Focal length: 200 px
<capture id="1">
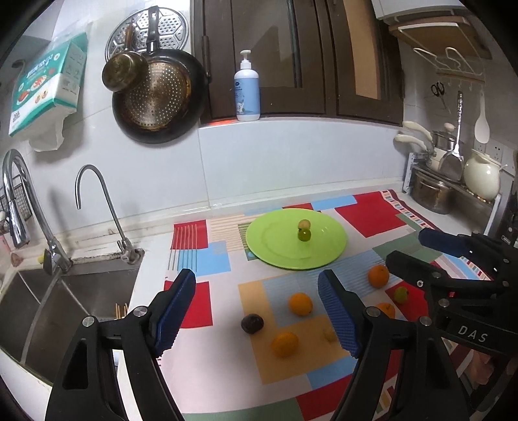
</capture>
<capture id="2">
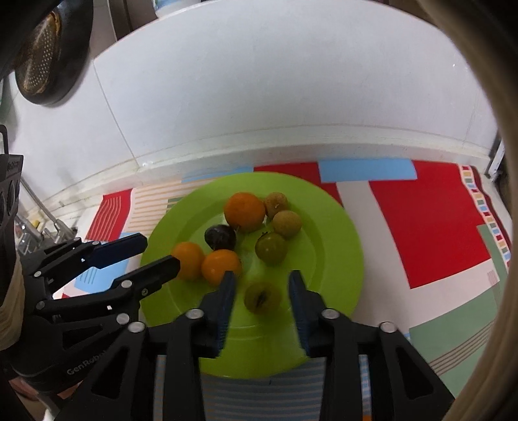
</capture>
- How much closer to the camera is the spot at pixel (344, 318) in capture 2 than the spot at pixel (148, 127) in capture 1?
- 27.9 cm
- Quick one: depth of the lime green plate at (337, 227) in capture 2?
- 18.3 cm
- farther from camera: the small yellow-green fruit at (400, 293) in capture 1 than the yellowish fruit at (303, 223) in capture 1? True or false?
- false
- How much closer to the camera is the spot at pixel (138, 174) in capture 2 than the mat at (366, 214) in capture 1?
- 24.0 cm
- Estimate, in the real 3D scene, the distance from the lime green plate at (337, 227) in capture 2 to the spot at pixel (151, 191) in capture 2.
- 26.8 cm
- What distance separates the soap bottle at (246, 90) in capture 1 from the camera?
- 39.5 cm
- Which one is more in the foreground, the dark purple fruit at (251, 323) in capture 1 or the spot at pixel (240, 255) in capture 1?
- the dark purple fruit at (251, 323) in capture 1
